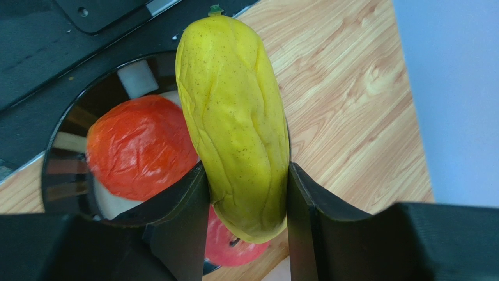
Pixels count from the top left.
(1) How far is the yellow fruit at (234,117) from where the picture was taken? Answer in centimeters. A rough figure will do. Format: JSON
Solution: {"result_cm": 11}
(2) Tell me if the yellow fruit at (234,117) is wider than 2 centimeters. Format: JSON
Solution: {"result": true}
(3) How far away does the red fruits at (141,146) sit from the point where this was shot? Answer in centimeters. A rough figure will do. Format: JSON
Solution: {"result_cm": 16}
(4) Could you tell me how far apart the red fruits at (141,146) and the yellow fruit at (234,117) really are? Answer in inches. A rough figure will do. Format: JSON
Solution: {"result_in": 3}
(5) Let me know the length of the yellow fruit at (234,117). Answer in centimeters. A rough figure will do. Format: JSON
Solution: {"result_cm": 12}
